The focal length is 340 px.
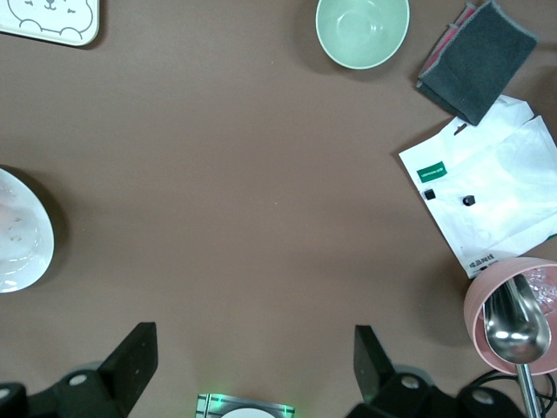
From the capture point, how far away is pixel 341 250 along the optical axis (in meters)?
0.58

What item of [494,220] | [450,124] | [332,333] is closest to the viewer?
[450,124]

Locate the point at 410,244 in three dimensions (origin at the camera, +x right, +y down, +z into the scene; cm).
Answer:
(22.1, 5.8, 57.2)

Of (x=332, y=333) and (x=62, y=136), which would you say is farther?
(x=332, y=333)

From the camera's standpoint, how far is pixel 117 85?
1.645 ft

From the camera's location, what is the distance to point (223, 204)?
0.55 metres

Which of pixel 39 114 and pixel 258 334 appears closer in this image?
pixel 39 114

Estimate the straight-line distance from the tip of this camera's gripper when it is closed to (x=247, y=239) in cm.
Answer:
41.0

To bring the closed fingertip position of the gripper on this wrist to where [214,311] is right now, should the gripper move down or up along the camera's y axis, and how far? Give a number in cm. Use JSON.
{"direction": "down", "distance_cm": 12.3}

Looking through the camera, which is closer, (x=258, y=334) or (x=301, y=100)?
(x=301, y=100)

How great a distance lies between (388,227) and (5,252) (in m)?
0.65

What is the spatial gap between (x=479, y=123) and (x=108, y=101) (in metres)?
0.57

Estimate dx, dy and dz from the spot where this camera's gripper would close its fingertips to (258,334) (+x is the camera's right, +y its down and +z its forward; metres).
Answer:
(-0.030, 0.172, 0.461)

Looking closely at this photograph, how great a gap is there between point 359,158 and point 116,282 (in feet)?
1.55

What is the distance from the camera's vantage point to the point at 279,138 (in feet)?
1.71

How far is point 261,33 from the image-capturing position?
48.1 cm

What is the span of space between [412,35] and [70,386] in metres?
0.55

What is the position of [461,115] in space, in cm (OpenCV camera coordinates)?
(27.0, -14.2, 49.8)

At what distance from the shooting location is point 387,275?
0.59m

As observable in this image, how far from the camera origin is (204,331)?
0.62m

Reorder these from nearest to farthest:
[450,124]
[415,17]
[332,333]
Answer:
[415,17], [450,124], [332,333]

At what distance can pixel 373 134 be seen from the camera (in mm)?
520

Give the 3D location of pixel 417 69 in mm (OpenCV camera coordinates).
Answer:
(202, -208, 493)

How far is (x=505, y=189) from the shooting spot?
540 millimetres

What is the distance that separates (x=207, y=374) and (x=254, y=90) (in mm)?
530

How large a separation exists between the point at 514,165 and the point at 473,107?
0.409 ft

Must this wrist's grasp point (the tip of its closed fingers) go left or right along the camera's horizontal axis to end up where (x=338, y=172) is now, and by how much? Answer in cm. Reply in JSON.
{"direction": "right", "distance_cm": 10.4}
